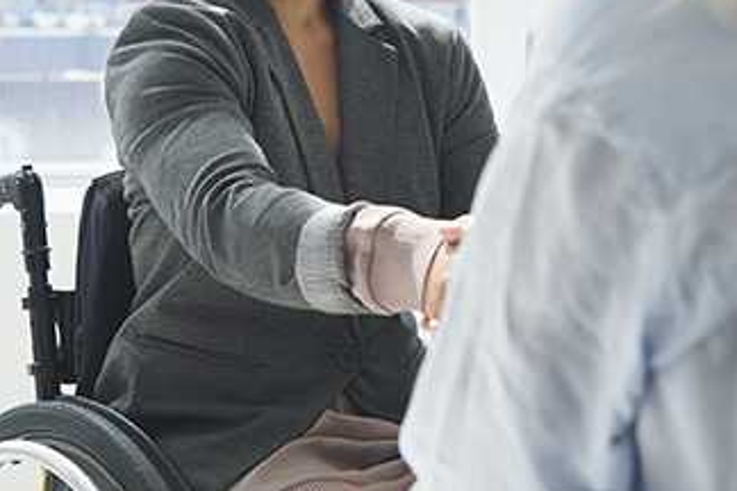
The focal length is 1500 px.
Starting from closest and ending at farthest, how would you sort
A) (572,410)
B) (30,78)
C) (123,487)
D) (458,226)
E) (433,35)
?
(572,410)
(458,226)
(123,487)
(433,35)
(30,78)

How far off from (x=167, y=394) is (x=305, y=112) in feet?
1.02

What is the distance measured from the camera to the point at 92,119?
259cm

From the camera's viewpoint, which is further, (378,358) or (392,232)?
(378,358)

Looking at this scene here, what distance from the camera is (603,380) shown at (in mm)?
671

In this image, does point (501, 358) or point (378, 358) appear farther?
point (378, 358)

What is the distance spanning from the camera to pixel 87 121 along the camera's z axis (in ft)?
8.50

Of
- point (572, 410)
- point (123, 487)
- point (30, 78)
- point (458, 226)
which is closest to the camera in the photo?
point (572, 410)

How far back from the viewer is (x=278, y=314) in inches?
57.8

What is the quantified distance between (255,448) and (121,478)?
0.14 metres

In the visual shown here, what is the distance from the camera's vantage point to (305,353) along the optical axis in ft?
4.81

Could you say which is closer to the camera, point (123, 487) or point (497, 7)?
point (123, 487)

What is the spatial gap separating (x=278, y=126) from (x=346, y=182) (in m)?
0.10

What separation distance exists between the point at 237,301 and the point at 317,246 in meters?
0.36

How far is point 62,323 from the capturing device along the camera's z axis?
1.60 m

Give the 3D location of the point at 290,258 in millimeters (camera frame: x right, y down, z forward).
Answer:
(-59, 9, 1122)

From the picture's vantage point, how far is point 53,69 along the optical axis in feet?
8.39

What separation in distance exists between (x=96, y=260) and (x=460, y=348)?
889mm

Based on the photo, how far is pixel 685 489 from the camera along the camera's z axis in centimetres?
66

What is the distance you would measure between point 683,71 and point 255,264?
1.82 feet

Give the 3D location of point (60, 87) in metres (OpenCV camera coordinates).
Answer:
(-0.53, -0.27, 2.57)

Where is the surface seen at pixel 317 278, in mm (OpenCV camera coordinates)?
(-38, 24, 1107)

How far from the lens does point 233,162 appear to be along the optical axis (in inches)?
48.5
